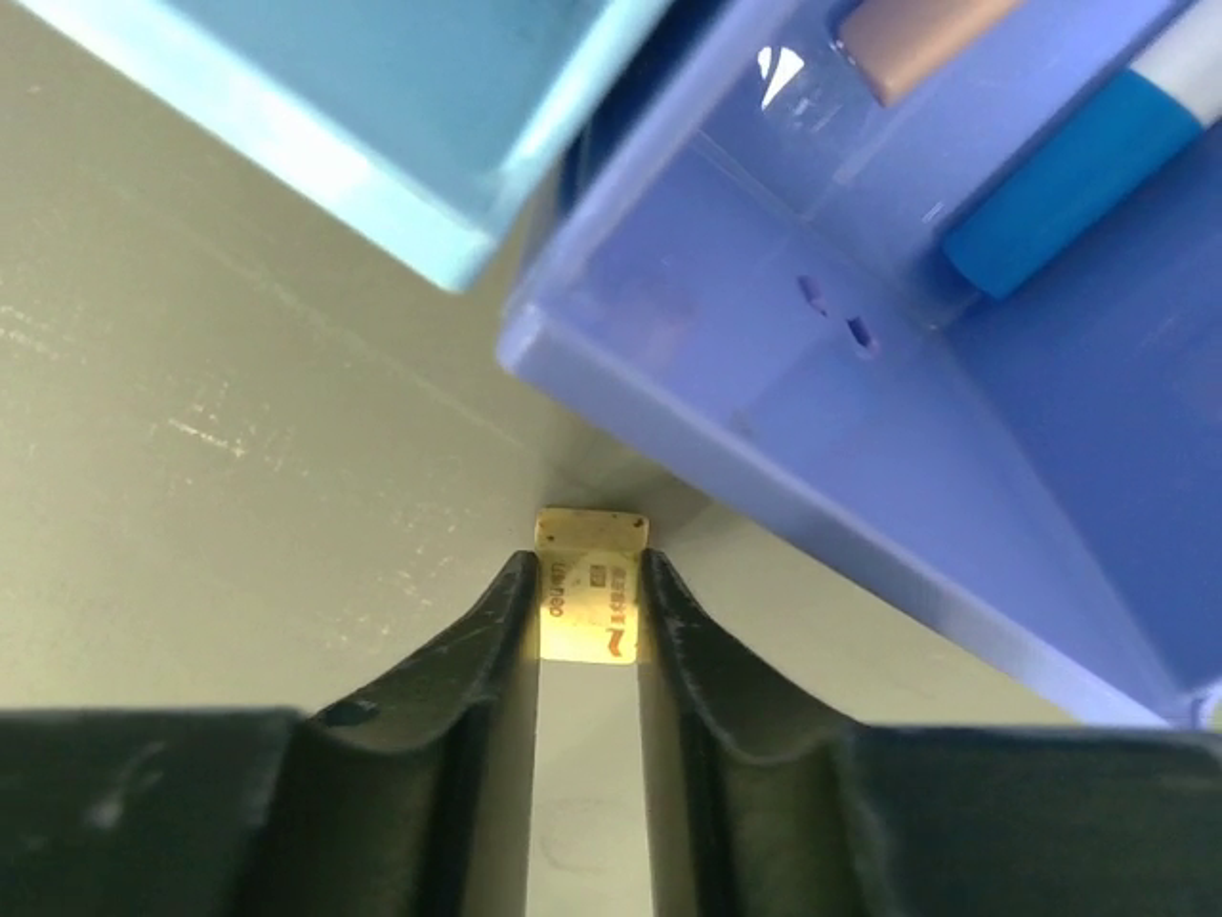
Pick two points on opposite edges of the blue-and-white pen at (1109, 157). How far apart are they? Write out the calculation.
Physical size: about 1.3 cm
Endpoints: (1072, 115), (1135, 186)
Apparent size = sqrt((1135 - 1072)^2 + (186 - 115)^2) = 95 px
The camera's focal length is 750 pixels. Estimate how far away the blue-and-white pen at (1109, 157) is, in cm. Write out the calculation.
Depth = focal length * physical size / apparent size = 750 * 1.3 / 95 = 10.3 cm
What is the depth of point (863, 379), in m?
0.074
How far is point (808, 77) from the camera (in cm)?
10.1
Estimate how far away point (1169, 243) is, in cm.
9.6
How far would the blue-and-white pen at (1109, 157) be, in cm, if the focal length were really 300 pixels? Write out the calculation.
Depth = focal length * physical size / apparent size = 300 * 1.3 / 95 = 4.1 cm
